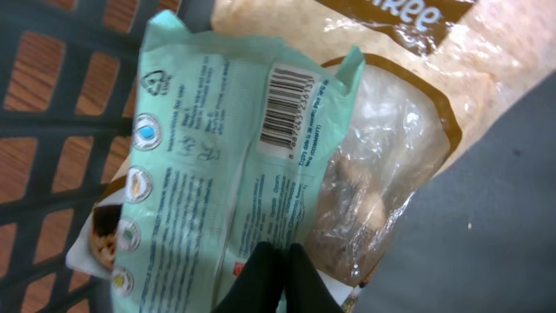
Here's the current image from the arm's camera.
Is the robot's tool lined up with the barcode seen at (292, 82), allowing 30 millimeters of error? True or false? false
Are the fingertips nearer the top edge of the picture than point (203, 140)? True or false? false
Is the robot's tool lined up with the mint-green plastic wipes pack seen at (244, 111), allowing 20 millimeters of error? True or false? false
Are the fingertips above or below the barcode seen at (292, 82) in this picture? below
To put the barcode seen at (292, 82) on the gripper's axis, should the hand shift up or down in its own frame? up
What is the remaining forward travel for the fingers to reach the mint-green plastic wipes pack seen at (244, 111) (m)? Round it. 0.02 meters
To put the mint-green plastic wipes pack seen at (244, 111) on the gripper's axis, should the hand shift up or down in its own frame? up
